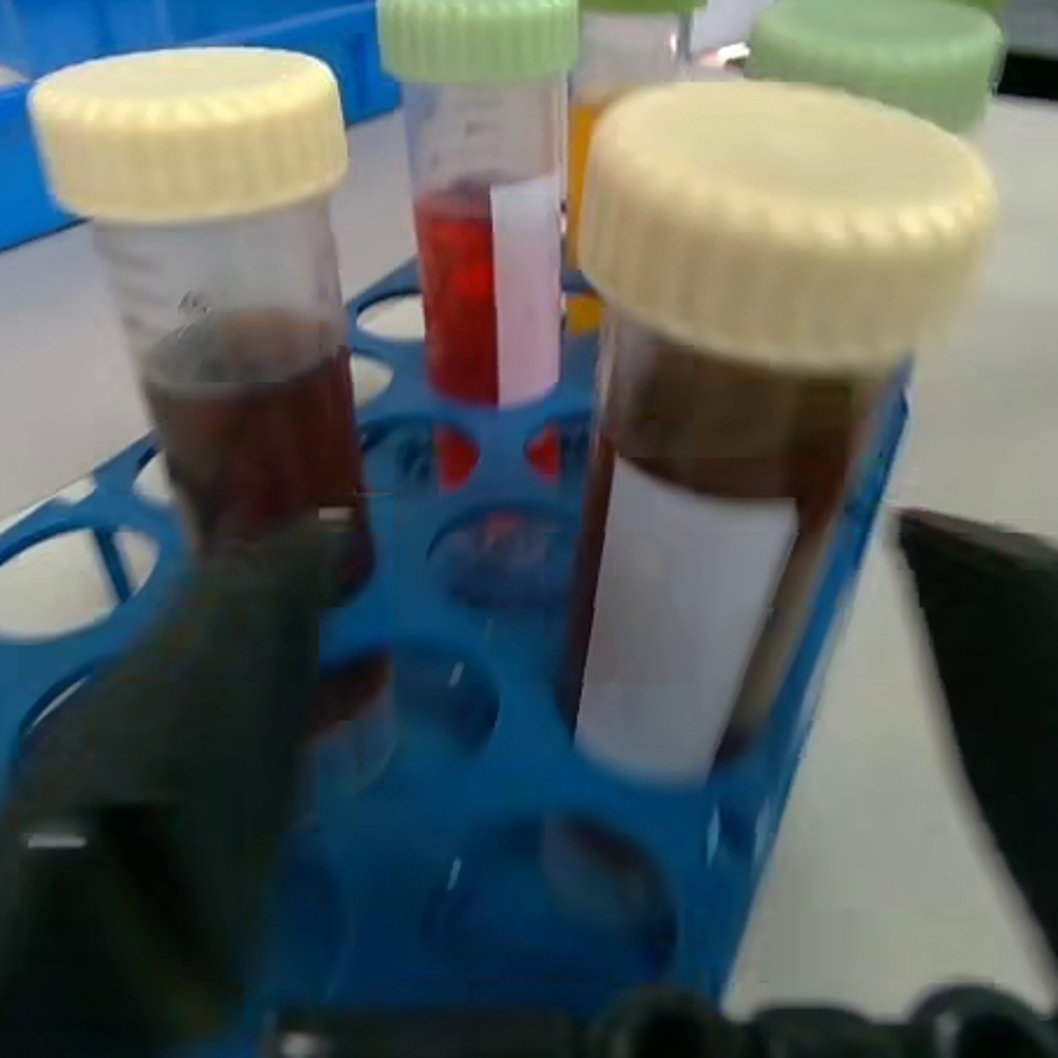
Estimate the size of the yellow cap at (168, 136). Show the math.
True size ≈ 3.3 cm
Edges: (41, 152), (342, 116)
Size in the image = √((342 − 41)² + (152 − 116)²) = 303 px
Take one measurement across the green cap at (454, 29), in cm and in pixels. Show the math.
True size ≈ 3.3 cm
Edges: (381, 32), (578, 25)
Size in the image = √((578 − 381)² + (32 − 25)²) = 197 px
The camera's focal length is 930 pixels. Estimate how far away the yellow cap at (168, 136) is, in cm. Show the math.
Depth = focal length × true size / size in the image = 930 × 3.3 / 303 = 10.1 cm
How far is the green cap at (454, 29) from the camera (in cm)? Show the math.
Depth = focal length × true size / size in the image = 930 × 3.3 / 197 = 15.6 cm
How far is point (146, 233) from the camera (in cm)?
10.4
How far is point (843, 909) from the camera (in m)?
0.151
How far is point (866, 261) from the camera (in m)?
0.070
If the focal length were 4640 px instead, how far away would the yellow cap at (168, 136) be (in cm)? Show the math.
Depth = focal length × true size / size in the image = 4640 × 3.3 / 303 = 50.5 cm
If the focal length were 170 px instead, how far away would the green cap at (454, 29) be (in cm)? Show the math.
Depth = focal length × true size / size in the image = 170 × 3.3 / 197 = 2.8 cm
